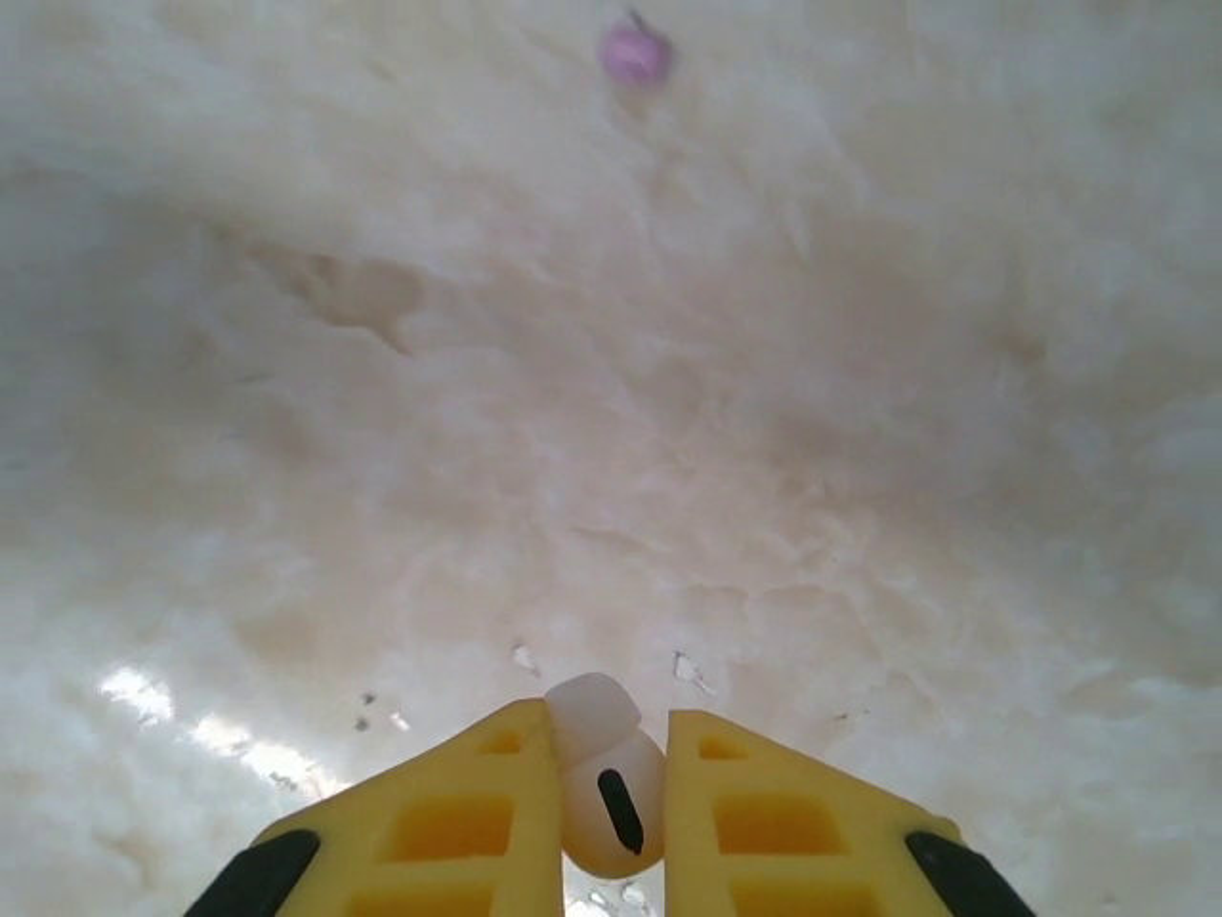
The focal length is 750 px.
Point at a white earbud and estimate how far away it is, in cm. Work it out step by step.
Pixel: (613, 768)
Edges: (597, 672), (623, 877)
Span in pixels = sqrt((623 - 597)**2 + (877 - 672)**2) = 207 px
Real span ~ 2.2 cm
Depth = focal length * real span / span in pixels = 750 * 2.2 / 207 = 8.0 cm
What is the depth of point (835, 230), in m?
0.249
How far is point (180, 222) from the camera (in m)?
0.249
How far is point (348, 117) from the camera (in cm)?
25.1
